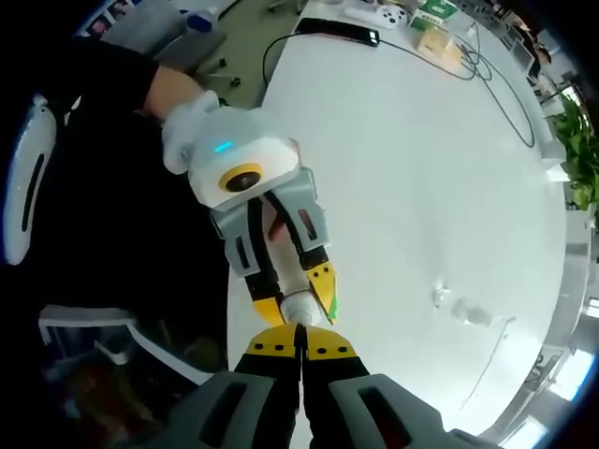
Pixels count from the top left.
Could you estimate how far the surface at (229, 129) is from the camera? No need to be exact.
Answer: approx. 0.09 m
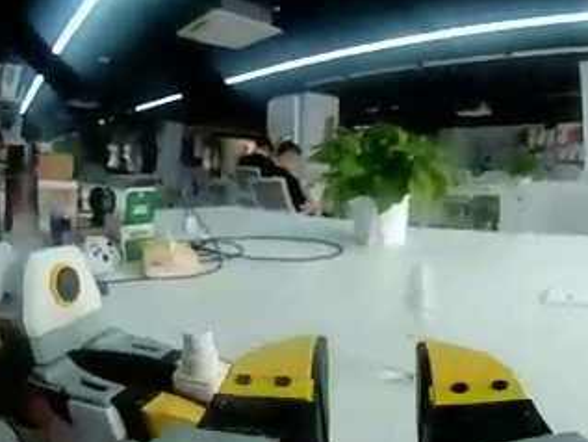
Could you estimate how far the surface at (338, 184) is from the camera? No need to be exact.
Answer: approx. 0.95 m
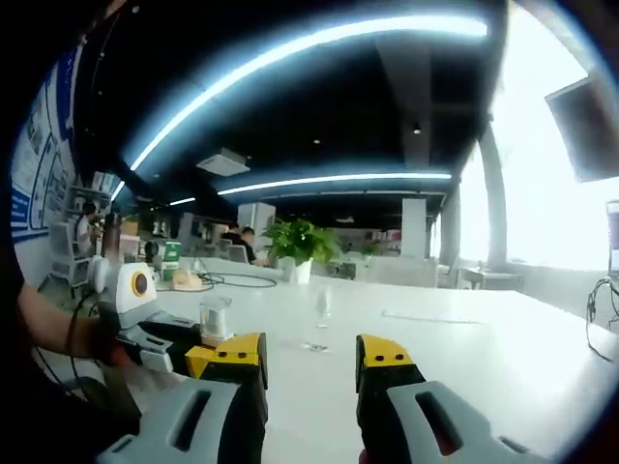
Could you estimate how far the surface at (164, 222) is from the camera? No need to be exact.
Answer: approx. 4.58 m
